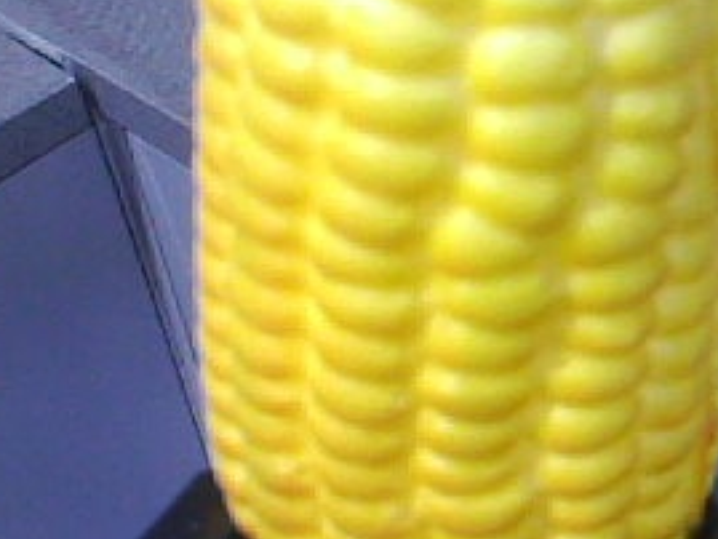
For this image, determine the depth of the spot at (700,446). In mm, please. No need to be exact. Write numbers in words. ninety-seven millimetres
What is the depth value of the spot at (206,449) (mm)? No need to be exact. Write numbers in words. one thousand one hundred ninety-eight millimetres
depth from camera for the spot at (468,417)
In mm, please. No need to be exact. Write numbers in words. eighty-seven millimetres
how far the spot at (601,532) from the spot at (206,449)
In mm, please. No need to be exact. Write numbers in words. one thousand one hundred twenty-four millimetres
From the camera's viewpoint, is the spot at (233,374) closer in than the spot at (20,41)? yes
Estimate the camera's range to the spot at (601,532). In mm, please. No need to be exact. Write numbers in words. ninety-three millimetres
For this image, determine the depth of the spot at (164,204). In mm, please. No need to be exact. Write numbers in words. nine hundred forty-six millimetres
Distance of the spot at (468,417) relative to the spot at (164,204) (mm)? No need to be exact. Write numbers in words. eight hundred seventy-three millimetres
